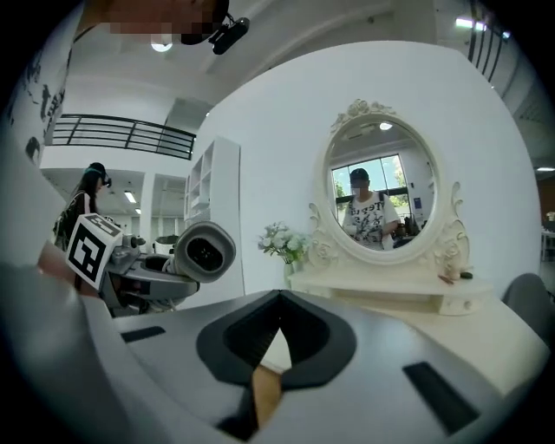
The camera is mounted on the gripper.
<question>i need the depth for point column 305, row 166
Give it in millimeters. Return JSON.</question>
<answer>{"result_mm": 622}</answer>
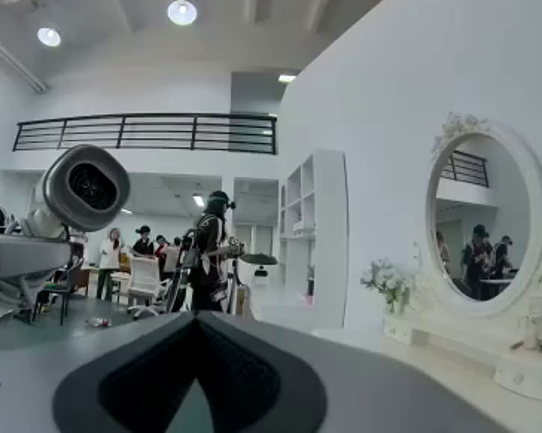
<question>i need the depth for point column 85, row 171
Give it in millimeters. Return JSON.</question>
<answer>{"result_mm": 127}</answer>
